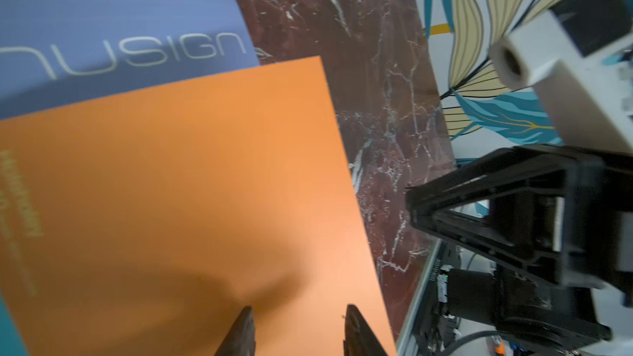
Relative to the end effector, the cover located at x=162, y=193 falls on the left.
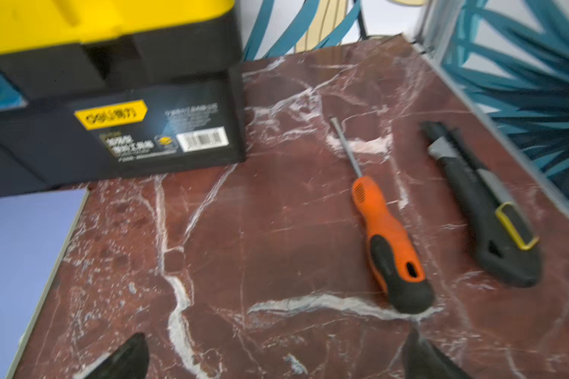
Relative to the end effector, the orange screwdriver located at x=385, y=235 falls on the right.
